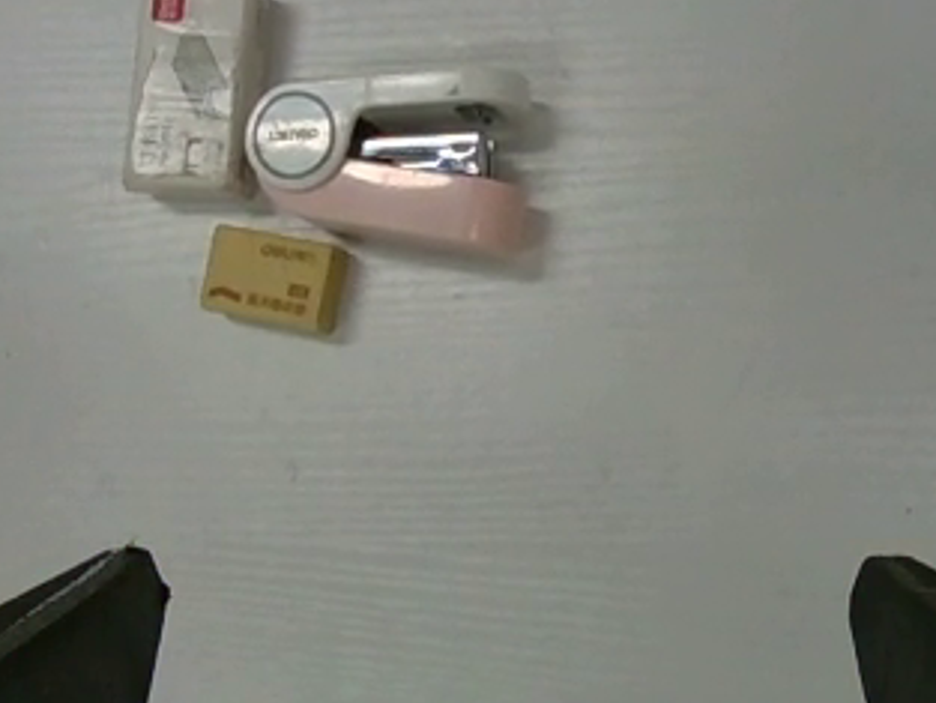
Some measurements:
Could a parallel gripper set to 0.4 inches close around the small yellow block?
no
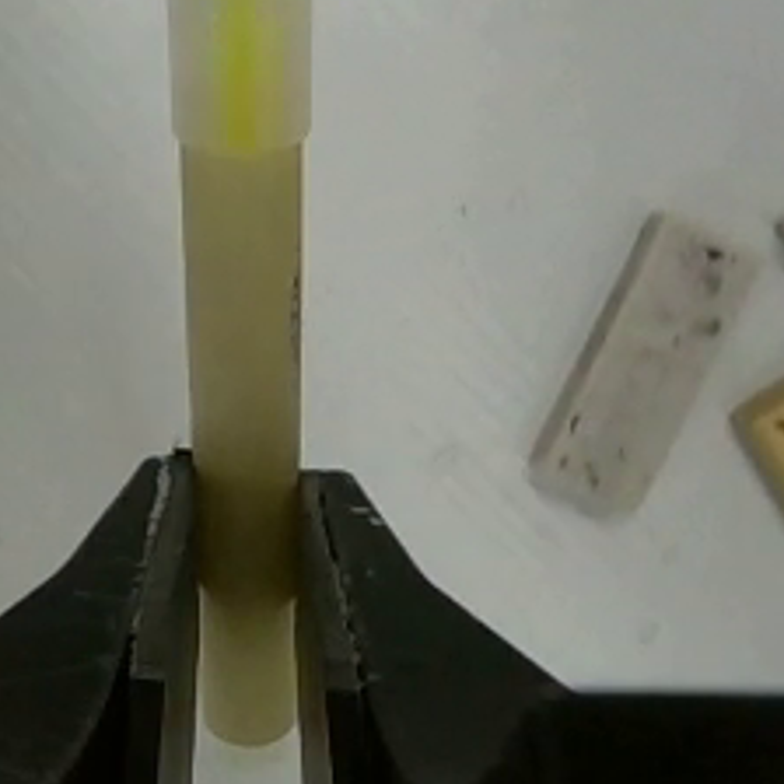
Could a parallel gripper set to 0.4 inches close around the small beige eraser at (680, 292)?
no
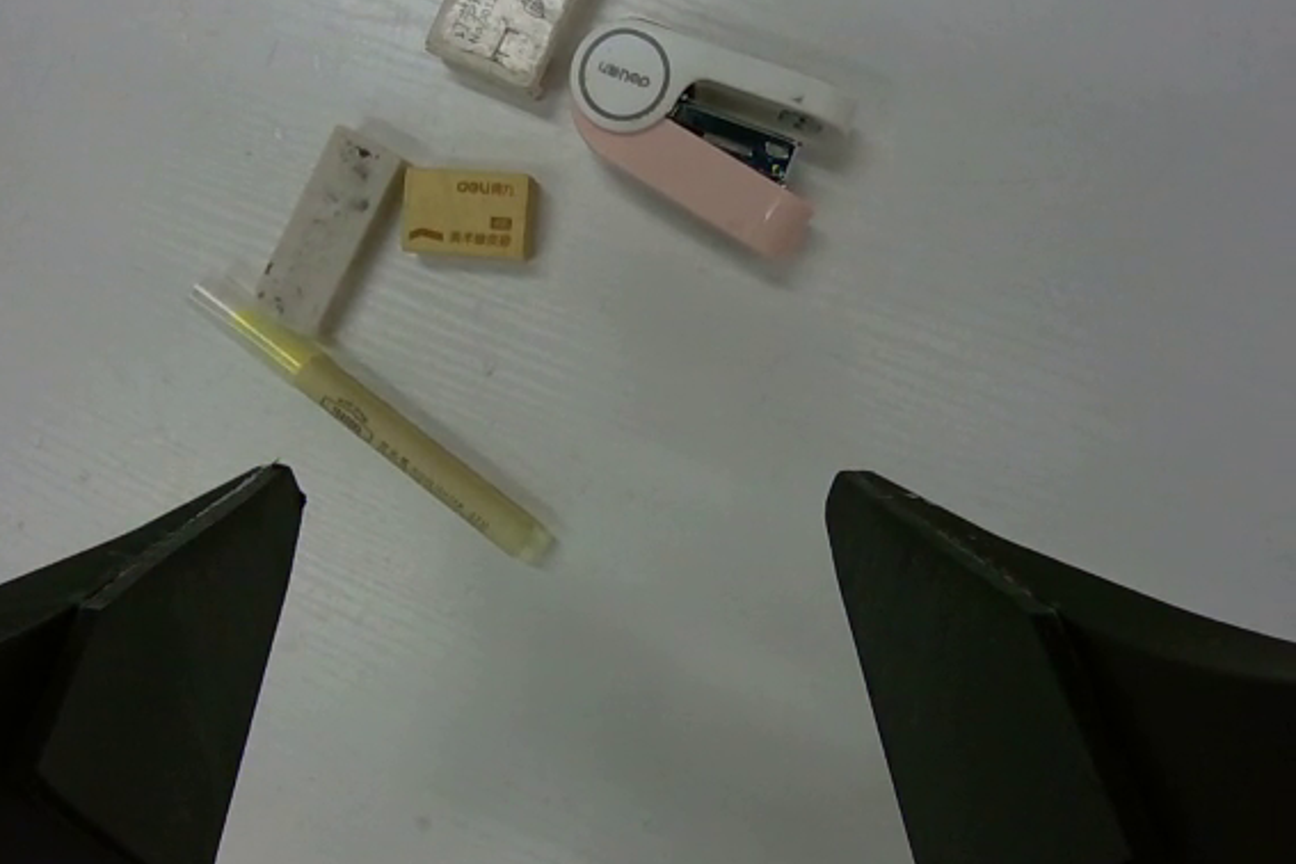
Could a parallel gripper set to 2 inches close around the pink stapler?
yes
